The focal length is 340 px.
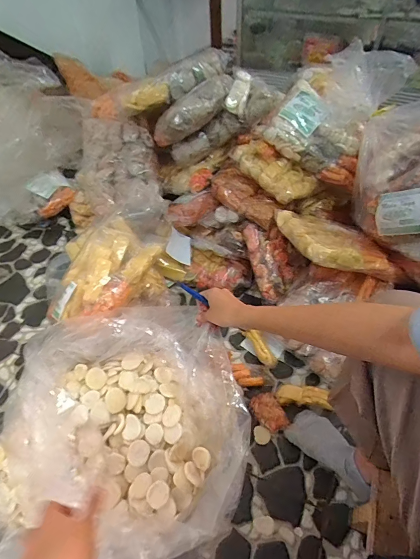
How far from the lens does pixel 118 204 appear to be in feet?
2.823

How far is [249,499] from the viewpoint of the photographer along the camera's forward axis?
0.609m

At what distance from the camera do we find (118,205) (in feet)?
2.826

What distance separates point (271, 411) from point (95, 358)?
36.7cm

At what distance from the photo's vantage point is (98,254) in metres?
0.730

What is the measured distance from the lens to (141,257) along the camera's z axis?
2.493 ft

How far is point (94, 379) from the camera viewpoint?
59.6 centimetres

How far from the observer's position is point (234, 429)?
506 mm

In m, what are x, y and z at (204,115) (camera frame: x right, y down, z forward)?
(-0.012, -0.386, 0.785)

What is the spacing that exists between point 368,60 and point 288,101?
7.35 inches

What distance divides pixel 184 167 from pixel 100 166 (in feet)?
0.743

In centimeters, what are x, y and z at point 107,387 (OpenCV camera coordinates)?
(-18.3, 19.3, 59.7)

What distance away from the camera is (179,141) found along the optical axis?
854 millimetres

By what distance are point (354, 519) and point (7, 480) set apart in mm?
567

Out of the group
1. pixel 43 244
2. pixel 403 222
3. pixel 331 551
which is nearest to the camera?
pixel 331 551

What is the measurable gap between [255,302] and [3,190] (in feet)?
2.634

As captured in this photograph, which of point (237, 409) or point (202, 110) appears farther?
point (202, 110)

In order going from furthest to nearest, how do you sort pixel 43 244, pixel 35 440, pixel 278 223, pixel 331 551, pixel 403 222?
pixel 43 244 → pixel 278 223 → pixel 403 222 → pixel 331 551 → pixel 35 440

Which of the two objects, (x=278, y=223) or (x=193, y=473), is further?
(x=278, y=223)

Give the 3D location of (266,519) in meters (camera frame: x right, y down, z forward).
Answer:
(0.098, 0.418, 0.584)

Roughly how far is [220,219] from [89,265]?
0.348 metres

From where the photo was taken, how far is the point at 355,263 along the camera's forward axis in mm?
691

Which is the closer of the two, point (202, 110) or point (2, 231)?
point (202, 110)
